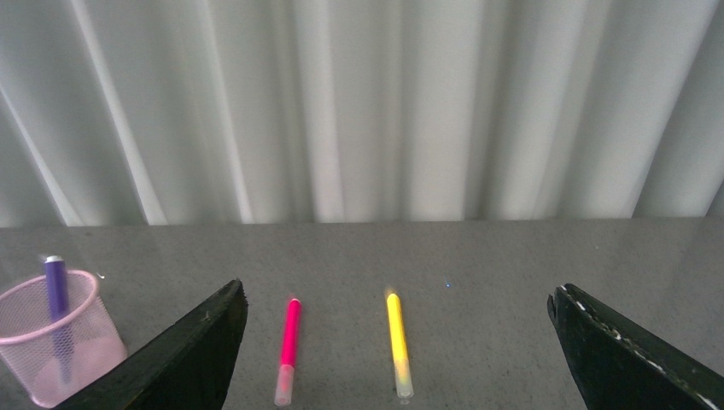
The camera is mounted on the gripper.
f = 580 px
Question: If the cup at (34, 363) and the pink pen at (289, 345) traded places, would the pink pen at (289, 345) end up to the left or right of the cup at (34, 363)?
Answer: left

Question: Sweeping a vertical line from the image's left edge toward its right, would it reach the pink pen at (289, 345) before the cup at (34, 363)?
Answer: no

